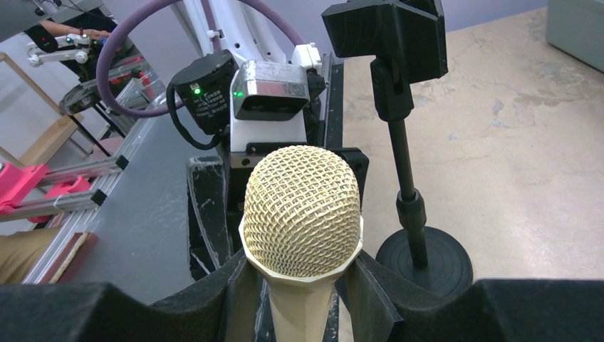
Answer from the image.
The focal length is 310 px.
Prompt: At what distance from the camera does point (289, 108) appear? I need it in millimeters.
Response: 202mm

Prompt: For this image, determine the depth of point (451, 283). I need it in millimeters.
Response: 335mm

Prompt: Tell me the distance from the camera to point (35, 242). I need it in millimeters.
Response: 680mm

Prompt: Which has more distance from the camera: point (394, 200) or point (298, 269)?
Response: point (394, 200)

Prompt: From the camera, how far is point (585, 277)? I need it in millimeters.
Response: 311mm

